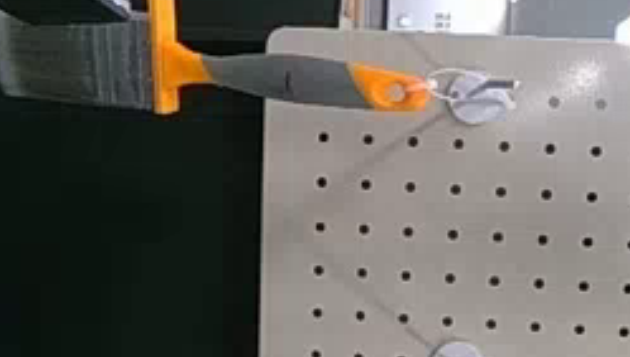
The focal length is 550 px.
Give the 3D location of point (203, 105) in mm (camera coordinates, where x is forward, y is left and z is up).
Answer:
(385, 72, 48)

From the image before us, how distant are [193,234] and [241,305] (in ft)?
0.192

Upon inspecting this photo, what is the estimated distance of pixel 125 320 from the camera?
0.402m

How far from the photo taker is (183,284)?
393mm

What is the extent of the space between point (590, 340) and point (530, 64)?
18.3 centimetres

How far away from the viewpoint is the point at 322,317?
1.193 feet

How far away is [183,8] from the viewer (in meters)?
0.429

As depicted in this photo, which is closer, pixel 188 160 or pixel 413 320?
pixel 413 320

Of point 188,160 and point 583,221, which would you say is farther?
point 188,160

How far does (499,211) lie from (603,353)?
0.116m

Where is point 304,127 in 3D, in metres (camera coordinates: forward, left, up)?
(0.365, 0.005, 0.032)

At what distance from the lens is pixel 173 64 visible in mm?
295

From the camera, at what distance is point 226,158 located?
15.07 inches

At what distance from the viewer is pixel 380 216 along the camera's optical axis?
0.355 metres

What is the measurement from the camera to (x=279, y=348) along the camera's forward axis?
0.370 metres

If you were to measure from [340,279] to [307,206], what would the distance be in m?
0.053

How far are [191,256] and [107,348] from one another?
0.092 metres

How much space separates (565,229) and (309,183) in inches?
6.61

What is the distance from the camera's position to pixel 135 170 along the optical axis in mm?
397

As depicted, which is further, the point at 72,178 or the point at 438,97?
the point at 72,178

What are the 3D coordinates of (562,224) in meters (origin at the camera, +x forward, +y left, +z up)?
(0.332, -0.158, -0.029)
